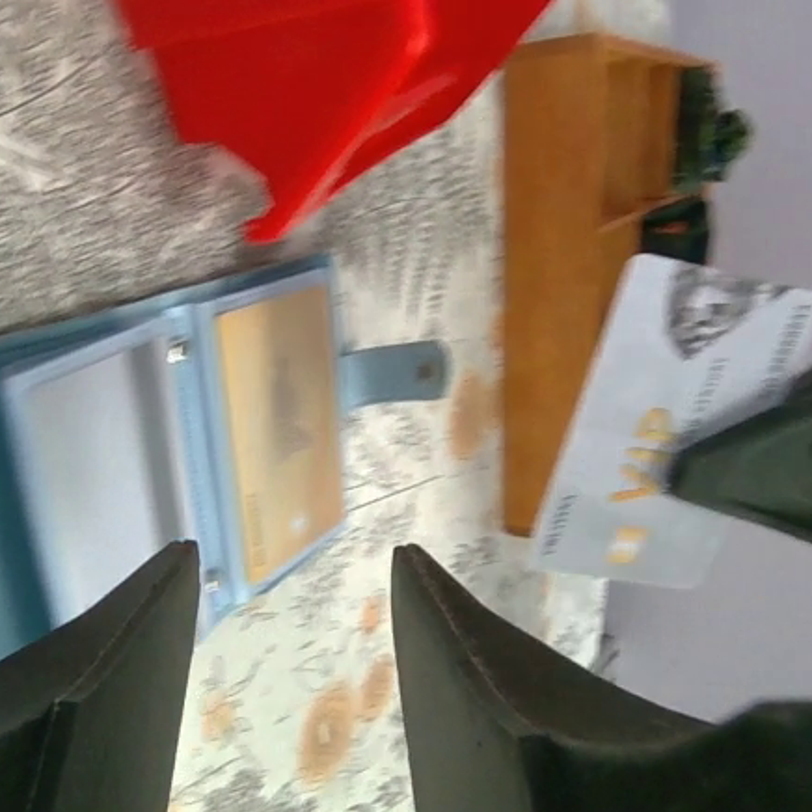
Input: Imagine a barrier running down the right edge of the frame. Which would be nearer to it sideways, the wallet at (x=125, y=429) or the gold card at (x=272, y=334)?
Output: the gold card
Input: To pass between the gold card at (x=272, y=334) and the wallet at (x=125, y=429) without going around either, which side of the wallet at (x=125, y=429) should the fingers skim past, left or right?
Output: right
